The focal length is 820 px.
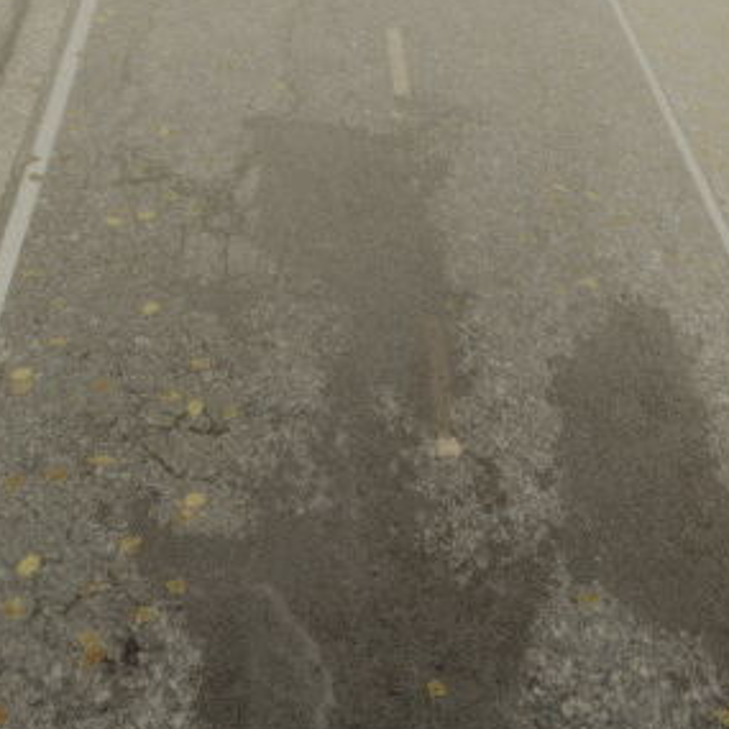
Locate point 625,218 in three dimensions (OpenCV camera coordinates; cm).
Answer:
(284, -157, 884)

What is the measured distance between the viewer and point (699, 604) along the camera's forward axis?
19.3 ft

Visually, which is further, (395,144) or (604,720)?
(395,144)

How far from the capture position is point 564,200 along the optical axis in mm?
8815

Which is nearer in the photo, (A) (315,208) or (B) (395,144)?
(A) (315,208)

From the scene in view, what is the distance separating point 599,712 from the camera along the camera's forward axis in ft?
17.1

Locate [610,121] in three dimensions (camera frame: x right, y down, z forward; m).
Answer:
(3.06, -3.00, 10.16)

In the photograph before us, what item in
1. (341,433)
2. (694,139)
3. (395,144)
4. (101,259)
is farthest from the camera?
(694,139)

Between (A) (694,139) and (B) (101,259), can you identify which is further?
(A) (694,139)

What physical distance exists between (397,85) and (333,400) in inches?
188

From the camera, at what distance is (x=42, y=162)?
795cm

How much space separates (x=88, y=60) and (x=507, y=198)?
188 inches

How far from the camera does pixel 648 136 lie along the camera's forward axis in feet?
33.3

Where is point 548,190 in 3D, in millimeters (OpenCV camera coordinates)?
(2016, -1878, 8904)

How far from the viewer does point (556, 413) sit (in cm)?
683

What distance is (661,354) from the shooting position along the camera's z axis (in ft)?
24.9

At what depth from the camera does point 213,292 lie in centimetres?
710

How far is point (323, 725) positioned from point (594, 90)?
28.5ft

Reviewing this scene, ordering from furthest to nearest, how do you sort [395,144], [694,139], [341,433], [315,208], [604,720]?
[694,139] → [395,144] → [315,208] → [341,433] → [604,720]

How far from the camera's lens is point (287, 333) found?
6.91m

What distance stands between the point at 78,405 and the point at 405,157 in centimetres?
445

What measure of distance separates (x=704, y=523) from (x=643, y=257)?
3187 millimetres

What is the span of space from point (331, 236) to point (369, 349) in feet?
4.64
